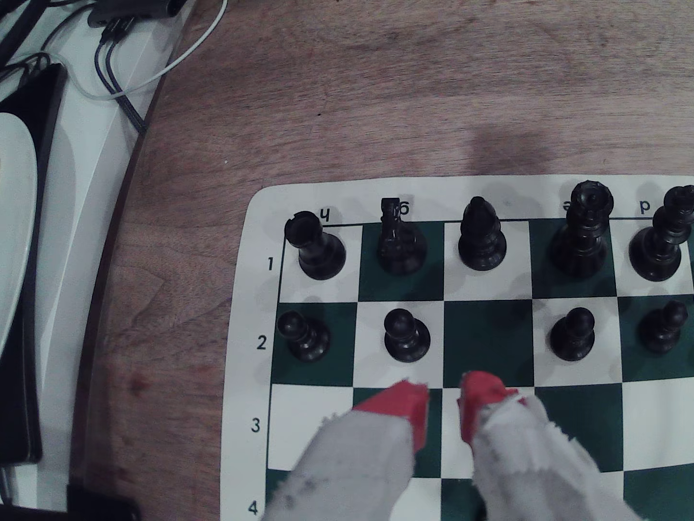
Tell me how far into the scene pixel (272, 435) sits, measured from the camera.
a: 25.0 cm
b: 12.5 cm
a: 25.0 cm
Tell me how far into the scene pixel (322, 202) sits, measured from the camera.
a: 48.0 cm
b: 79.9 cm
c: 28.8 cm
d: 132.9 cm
c: 28.8 cm
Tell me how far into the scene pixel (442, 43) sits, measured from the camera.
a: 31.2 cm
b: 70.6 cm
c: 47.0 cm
a: 31.2 cm
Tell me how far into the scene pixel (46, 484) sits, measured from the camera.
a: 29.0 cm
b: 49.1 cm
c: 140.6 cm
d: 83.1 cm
a: 29.0 cm
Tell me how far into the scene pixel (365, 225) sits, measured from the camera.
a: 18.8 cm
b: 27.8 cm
b: 27.8 cm
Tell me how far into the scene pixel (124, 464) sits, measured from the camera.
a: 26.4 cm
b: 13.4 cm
a: 26.4 cm
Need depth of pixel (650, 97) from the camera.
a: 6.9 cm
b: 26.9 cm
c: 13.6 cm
b: 26.9 cm
